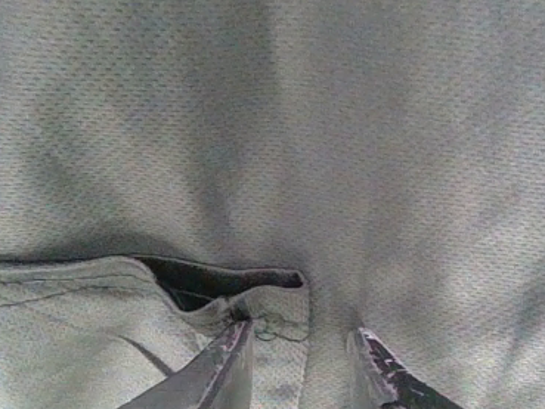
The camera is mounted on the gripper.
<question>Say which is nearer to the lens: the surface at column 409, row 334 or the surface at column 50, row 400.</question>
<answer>the surface at column 409, row 334</answer>
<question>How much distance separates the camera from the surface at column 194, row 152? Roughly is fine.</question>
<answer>133 mm</answer>
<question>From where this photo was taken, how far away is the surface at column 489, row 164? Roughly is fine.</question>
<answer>123 mm</answer>
